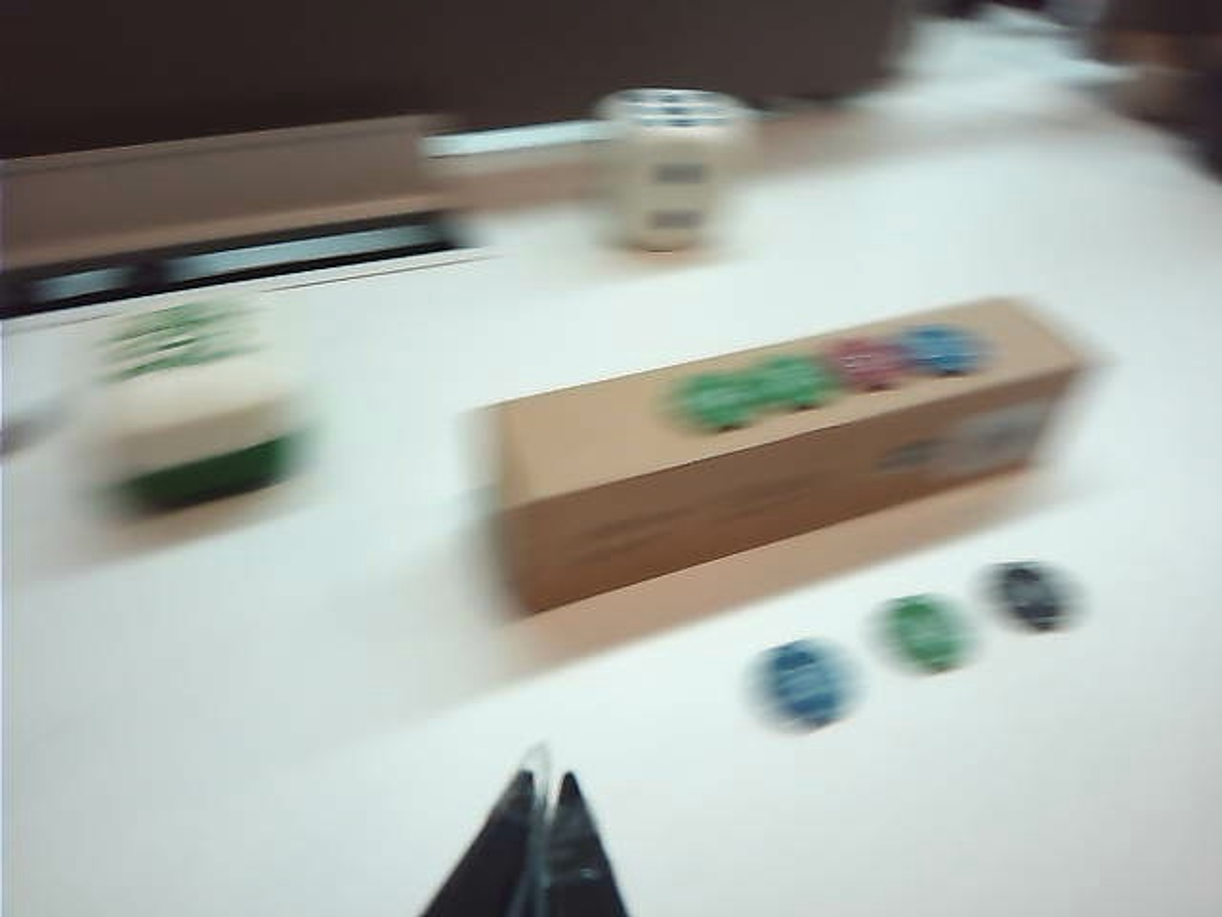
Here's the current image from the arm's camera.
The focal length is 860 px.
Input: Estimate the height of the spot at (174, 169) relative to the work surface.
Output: Approx. 3.8 cm
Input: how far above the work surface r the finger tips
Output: Approx. 21.7 cm
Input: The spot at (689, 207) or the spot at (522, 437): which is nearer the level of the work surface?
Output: The spot at (689, 207)
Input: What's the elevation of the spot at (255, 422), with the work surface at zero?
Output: Approx. 4.3 cm
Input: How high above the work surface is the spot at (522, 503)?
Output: Approx. 6.7 cm
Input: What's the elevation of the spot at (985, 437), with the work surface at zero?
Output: Approx. 3.5 cm
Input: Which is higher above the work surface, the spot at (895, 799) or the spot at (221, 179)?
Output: The spot at (221, 179)
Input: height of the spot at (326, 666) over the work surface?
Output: Approx. 0.0 cm
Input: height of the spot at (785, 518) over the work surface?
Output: Approx. 1.7 cm
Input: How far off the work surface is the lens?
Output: Approx. 31.0 cm
